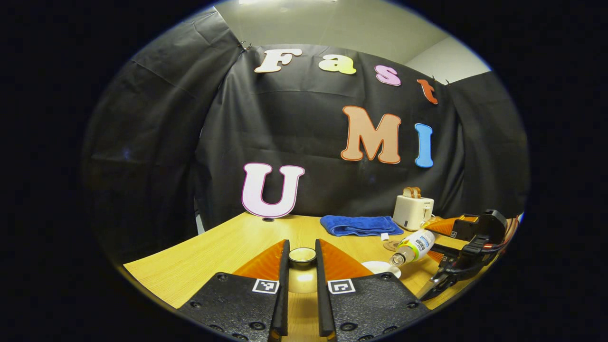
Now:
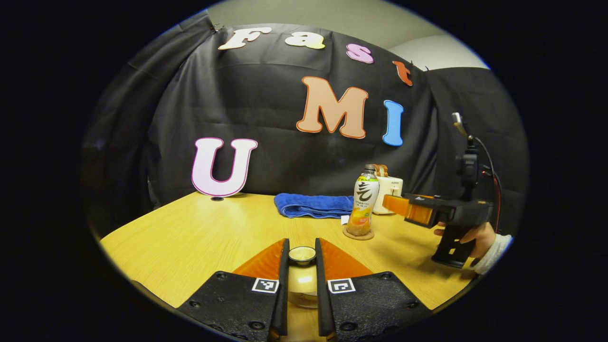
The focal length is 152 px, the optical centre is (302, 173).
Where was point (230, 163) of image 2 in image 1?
[279, 188]
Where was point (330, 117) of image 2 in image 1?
[369, 145]
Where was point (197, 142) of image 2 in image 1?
[247, 167]
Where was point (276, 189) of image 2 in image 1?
[322, 211]
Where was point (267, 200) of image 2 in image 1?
[314, 221]
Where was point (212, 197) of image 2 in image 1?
[263, 218]
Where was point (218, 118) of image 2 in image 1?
[265, 144]
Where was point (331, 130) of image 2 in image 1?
[371, 157]
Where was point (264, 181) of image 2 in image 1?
[312, 204]
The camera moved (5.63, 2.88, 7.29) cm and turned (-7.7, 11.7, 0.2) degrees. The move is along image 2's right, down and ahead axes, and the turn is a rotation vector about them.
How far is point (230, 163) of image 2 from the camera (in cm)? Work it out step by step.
Match in image 1: (279, 188)
Lens distortion: too large to triangulate
Depth ≈ 57.4 cm
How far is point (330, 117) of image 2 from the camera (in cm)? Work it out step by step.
Match in image 1: (369, 145)
Lens distortion: too large to triangulate
Depth ≈ 59.8 cm
